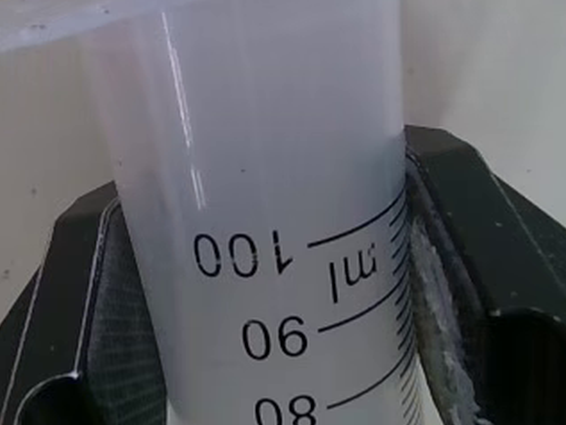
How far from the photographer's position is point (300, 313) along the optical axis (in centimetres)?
8.0

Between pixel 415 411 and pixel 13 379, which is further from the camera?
pixel 415 411

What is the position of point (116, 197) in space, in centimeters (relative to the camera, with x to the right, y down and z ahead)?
(-2.0, -0.2, 8.4)

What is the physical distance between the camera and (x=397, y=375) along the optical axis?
0.294 feet

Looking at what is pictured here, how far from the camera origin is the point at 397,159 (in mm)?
80

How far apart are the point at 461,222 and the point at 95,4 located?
1.68 inches

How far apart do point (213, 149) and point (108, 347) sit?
0.88 inches

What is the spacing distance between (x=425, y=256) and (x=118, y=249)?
0.03 m

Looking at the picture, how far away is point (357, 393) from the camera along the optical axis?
3.42 inches

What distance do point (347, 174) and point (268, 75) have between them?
14 mm

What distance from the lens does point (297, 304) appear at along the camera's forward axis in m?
0.08

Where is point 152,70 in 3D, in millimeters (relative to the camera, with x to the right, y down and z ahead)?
(-13, -14, 70)

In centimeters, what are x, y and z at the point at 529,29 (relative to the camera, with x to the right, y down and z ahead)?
(3.5, -2.6, 10.2)

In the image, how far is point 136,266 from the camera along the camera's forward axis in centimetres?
8.4

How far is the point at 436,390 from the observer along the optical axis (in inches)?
3.31

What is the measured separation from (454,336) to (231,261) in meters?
0.02

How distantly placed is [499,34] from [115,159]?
0.06 meters

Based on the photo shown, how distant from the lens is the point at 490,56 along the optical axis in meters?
0.10

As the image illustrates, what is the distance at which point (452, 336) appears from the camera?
7.5 cm

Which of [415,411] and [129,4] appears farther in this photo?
[415,411]

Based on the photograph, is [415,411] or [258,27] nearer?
[258,27]
